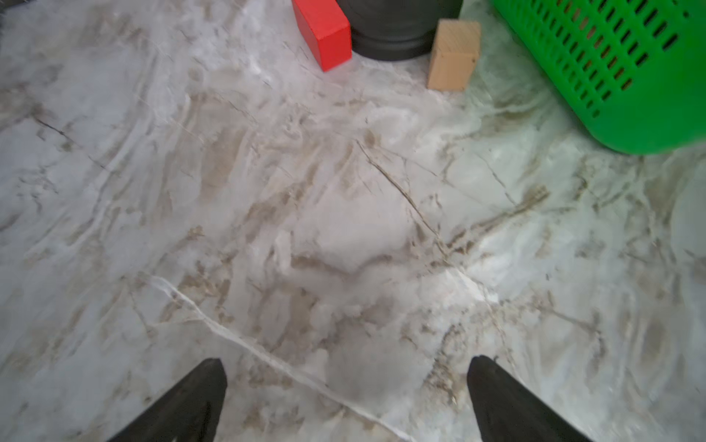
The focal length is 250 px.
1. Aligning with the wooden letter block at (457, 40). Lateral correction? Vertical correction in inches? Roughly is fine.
3 inches right, 5 inches up.
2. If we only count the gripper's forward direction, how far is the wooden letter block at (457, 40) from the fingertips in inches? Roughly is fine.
6 inches.
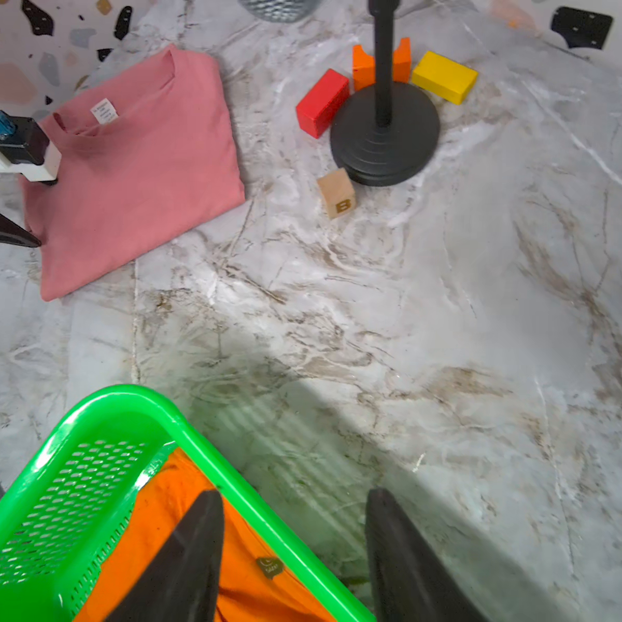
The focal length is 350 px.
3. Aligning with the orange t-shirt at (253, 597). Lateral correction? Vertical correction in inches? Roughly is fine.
1 inch left, 9 inches down.
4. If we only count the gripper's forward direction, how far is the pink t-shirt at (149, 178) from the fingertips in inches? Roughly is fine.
15 inches.
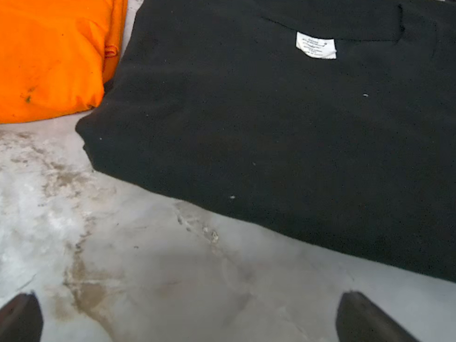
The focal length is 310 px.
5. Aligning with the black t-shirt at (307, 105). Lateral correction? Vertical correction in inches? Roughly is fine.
3 inches right, 1 inch up.
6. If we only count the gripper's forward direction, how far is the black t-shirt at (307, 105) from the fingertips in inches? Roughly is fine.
5 inches.
